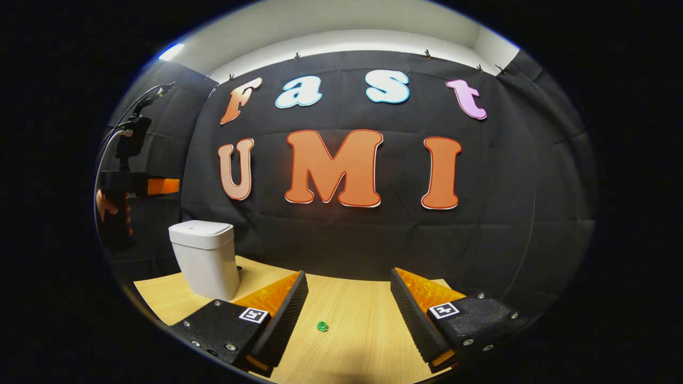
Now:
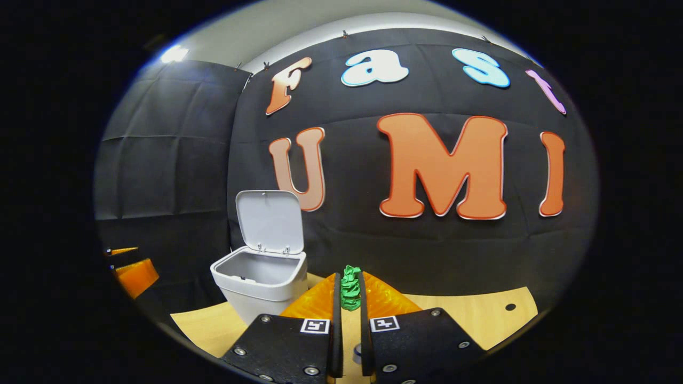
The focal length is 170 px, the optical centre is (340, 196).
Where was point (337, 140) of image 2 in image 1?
[263, 147]
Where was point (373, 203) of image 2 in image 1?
[282, 193]
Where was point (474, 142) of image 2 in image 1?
[351, 149]
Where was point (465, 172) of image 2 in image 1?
[343, 170]
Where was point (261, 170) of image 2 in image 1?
[210, 168]
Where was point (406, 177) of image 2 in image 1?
[301, 175]
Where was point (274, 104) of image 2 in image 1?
[227, 116]
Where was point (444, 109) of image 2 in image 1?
[335, 126]
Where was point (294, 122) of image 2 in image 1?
[238, 132]
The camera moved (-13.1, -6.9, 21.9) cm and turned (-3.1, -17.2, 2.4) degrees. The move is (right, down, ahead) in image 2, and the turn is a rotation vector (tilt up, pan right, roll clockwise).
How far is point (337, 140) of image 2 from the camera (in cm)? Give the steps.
In image 1: (263, 147)
Lens distortion: too large to triangulate
Depth ≈ 50.4 cm
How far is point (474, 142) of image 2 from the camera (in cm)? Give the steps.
In image 1: (351, 149)
Lens distortion: too large to triangulate
Depth ≈ 31.2 cm
